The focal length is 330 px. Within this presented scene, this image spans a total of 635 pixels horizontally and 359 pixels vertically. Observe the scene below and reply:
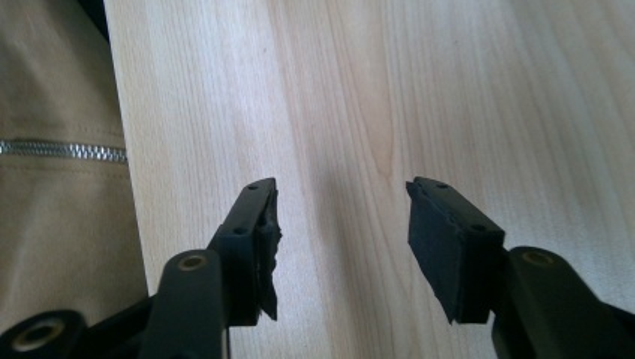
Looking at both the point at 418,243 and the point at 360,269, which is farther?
the point at 360,269

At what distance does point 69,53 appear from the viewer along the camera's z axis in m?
0.163

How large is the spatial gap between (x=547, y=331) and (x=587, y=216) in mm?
112

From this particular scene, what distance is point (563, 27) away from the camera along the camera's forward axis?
0.450 feet

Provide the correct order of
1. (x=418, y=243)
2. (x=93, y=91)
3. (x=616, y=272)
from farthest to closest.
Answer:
(x=93, y=91), (x=616, y=272), (x=418, y=243)

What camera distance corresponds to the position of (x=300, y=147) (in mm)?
149

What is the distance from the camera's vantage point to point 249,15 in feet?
0.508

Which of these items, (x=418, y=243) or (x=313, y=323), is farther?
(x=313, y=323)

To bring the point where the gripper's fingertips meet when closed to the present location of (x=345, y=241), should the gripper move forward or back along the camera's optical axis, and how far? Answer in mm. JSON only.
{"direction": "forward", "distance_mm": 32}

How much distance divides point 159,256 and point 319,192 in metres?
0.083

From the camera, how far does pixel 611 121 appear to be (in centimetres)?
13.3

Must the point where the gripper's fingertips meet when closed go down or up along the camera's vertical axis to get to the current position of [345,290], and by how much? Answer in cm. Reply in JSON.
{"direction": "down", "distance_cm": 4.2}

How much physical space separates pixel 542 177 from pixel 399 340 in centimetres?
9.2

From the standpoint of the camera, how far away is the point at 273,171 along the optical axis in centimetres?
15.0

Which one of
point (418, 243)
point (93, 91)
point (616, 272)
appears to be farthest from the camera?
point (93, 91)

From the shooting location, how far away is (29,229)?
0.520ft

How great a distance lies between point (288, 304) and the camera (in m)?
0.146

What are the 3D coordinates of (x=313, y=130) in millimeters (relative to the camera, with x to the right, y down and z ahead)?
(-1, -22, 148)

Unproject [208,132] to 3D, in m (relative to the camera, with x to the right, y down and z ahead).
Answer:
(-0.051, -0.022, 0.154)

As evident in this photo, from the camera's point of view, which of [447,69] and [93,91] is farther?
[93,91]

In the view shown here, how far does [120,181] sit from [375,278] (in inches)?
5.32

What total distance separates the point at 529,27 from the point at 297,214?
129mm

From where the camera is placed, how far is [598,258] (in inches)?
5.18

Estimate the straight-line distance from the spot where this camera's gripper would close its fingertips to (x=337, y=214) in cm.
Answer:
3.4

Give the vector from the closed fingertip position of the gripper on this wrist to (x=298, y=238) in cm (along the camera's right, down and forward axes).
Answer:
(-1.7, 2.0, 3.4)

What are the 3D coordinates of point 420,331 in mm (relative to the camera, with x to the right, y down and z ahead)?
(44, 65, 138)

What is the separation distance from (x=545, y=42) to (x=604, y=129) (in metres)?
0.043
